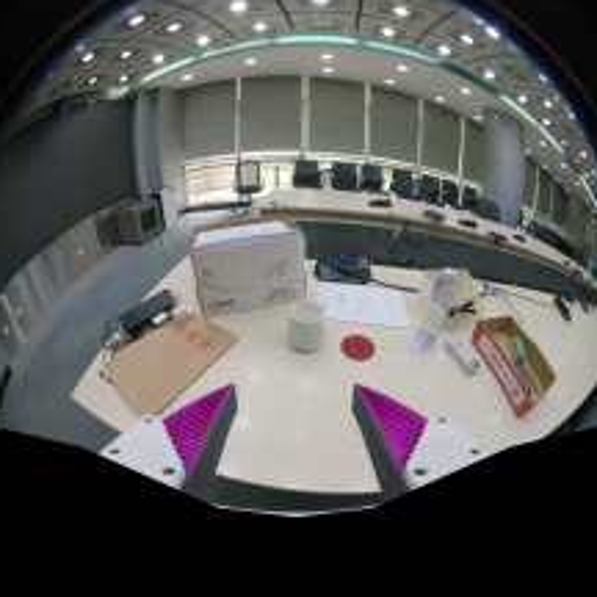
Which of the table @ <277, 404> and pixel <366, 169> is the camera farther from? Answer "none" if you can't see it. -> pixel <366, 169>
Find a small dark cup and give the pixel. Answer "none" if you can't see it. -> none
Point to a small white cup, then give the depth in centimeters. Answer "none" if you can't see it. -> <308, 324>, 54.0 centimetres
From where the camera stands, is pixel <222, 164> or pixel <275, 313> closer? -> pixel <275, 313>
